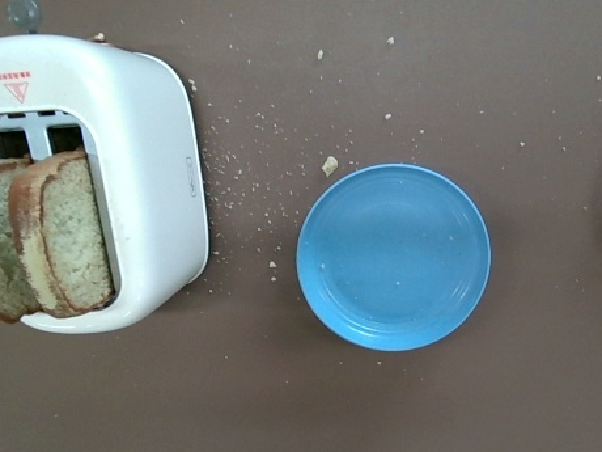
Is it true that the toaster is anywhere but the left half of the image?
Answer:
no
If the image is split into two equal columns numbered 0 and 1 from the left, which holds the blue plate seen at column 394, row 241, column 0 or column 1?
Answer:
column 1
